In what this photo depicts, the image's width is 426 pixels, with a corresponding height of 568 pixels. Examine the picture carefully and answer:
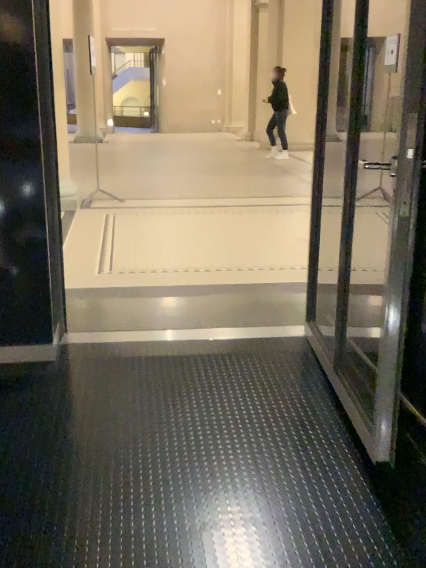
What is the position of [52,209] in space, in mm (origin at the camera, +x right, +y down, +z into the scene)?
(-820, -381, 3448)

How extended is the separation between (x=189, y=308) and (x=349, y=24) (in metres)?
2.05

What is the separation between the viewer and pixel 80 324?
12.7ft

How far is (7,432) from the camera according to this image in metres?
2.73

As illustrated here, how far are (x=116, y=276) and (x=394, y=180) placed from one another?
2805 mm

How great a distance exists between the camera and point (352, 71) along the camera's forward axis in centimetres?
268

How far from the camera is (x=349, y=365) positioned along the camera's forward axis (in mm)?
2934

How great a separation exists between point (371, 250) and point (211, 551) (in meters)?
1.37

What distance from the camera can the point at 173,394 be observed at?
307 cm

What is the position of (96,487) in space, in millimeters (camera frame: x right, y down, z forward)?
(-410, 716, 2408)

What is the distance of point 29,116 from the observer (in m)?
3.15

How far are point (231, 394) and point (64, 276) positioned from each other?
6.41 feet

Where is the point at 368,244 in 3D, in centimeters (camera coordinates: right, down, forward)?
(64, -16, 285)

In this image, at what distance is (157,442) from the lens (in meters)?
2.68

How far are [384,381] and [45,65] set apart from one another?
7.08ft

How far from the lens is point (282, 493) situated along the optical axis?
240cm

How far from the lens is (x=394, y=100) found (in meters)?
2.11

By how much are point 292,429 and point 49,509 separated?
1.02 meters
